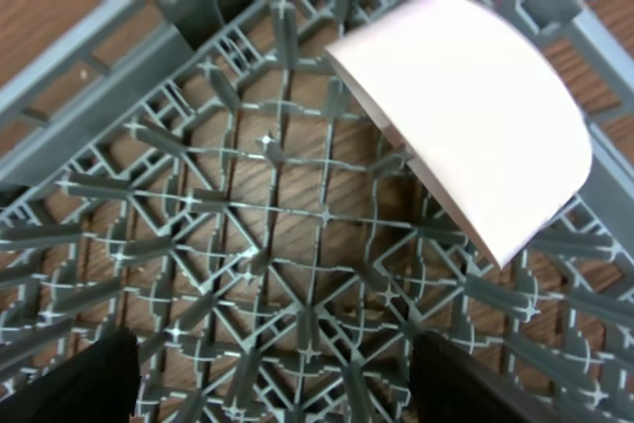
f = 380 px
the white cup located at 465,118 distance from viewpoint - 123 mm
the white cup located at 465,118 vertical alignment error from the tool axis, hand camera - up by 47 mm
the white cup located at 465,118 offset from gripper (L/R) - right by 62 mm
